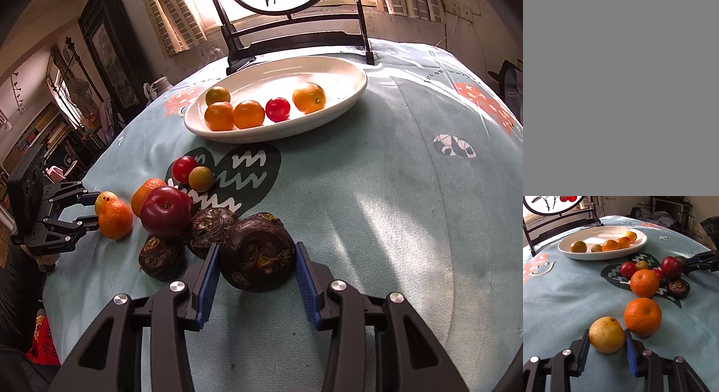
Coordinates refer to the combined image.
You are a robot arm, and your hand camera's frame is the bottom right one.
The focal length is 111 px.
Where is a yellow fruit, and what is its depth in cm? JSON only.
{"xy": [607, 339], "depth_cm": 9.9}
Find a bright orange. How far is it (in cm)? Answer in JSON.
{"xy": [642, 317], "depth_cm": 10.9}
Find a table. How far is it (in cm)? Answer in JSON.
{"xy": [538, 304], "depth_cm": 16.9}
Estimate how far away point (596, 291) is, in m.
0.183
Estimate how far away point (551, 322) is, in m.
0.148
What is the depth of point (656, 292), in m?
0.155
